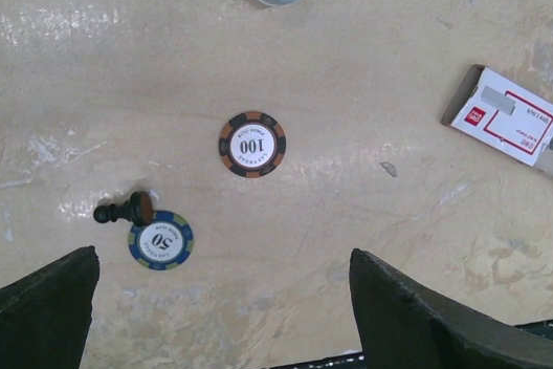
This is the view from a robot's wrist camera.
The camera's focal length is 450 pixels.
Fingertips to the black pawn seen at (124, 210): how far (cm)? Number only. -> 12.9
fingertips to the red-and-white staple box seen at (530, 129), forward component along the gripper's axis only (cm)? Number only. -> 12.8
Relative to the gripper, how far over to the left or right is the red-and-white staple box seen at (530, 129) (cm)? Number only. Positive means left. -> -18.4
